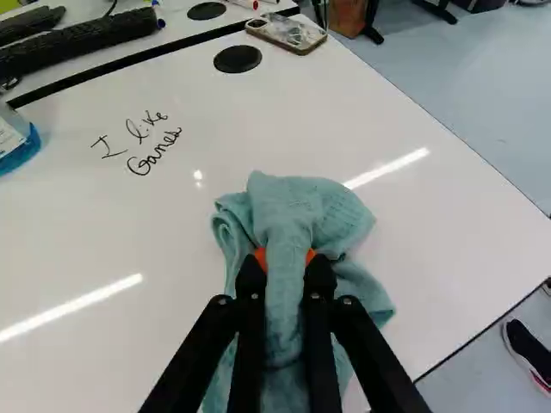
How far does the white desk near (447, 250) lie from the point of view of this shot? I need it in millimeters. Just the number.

205

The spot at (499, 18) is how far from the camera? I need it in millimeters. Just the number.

1975

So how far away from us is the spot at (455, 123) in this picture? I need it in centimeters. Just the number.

134.8

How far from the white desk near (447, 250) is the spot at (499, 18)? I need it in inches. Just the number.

135.2

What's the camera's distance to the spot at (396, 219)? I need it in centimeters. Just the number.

22.3

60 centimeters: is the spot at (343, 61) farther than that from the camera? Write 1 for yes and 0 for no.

0

